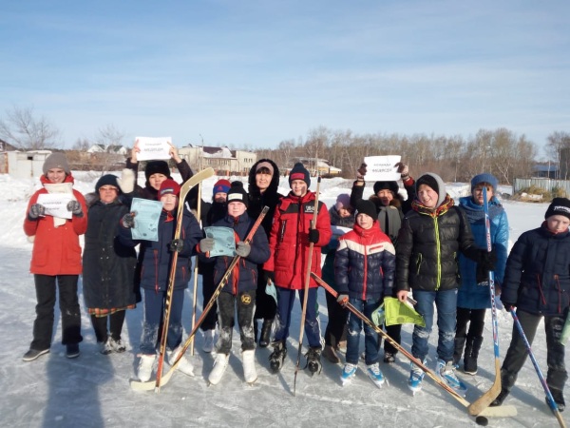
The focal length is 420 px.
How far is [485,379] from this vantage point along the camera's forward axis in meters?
4.26

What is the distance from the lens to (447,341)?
401 cm

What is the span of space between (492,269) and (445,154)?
78476 millimetres

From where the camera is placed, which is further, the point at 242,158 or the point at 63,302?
the point at 242,158

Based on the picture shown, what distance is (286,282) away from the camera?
4121mm

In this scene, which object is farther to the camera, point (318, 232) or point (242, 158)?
point (242, 158)

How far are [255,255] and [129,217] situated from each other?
119 cm

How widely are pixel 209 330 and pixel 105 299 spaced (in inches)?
46.9

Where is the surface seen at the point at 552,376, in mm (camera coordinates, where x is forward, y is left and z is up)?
(3691, -2362, -1431)

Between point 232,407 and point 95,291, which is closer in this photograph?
point 232,407

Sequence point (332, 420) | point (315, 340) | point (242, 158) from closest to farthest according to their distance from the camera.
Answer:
point (332, 420) → point (315, 340) → point (242, 158)

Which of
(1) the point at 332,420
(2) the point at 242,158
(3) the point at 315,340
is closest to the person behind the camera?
(1) the point at 332,420

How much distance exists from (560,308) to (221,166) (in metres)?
44.4

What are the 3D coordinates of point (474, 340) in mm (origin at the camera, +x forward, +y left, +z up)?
(4332, -1965, -1305)

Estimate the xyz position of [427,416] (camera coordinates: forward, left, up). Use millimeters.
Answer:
(3549, -1214, -1714)

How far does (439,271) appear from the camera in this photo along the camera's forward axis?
381 cm

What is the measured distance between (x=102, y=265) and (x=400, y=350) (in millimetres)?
3086

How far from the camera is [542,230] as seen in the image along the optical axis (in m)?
3.60

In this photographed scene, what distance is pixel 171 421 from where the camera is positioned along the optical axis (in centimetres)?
339

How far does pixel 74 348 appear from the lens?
4.43m

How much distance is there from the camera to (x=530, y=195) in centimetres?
3023

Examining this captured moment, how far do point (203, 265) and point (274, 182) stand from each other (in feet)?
4.07

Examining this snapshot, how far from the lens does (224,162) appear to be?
5000 centimetres
